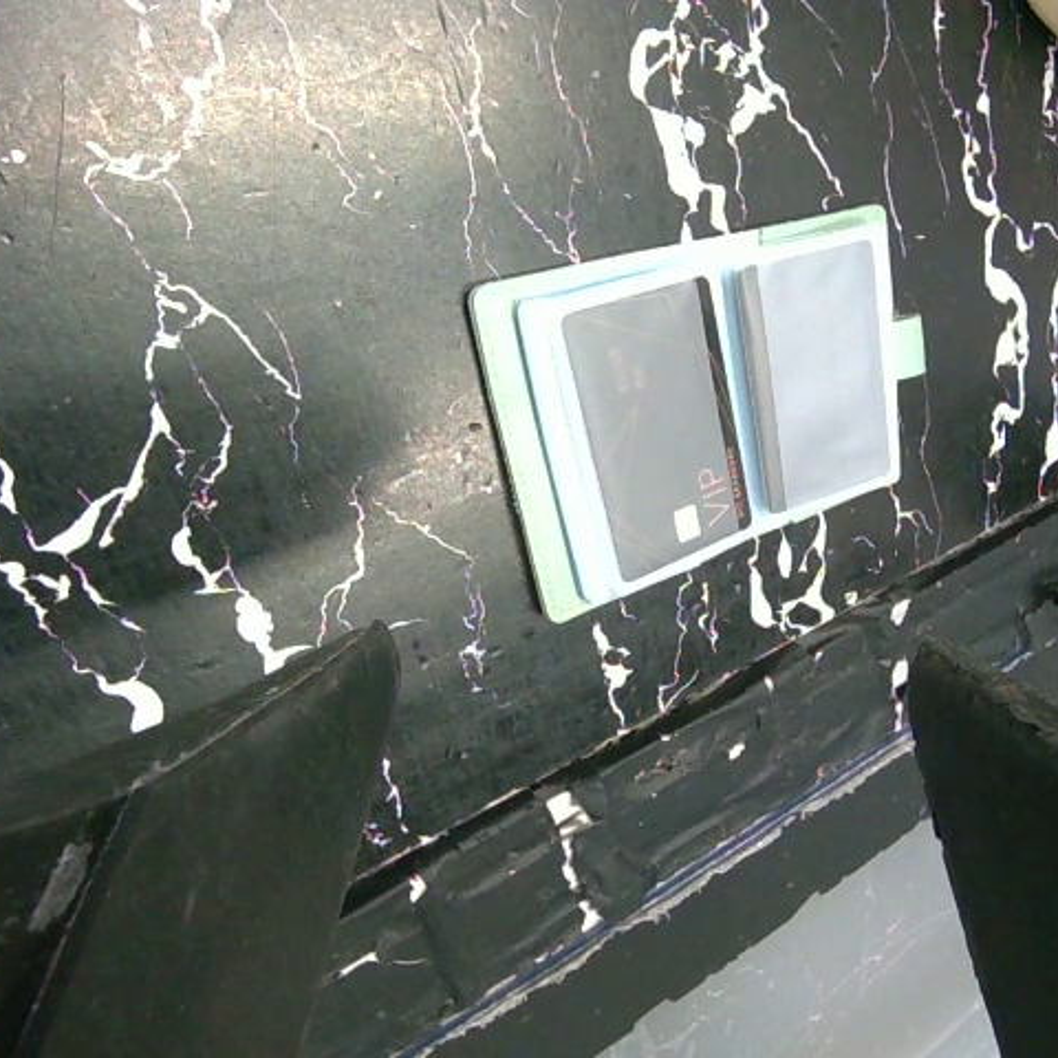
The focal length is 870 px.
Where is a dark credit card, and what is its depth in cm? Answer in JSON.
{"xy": [646, 362], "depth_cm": 26.3}
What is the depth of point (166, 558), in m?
0.214
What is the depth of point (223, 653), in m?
0.226
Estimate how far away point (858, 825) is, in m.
0.386
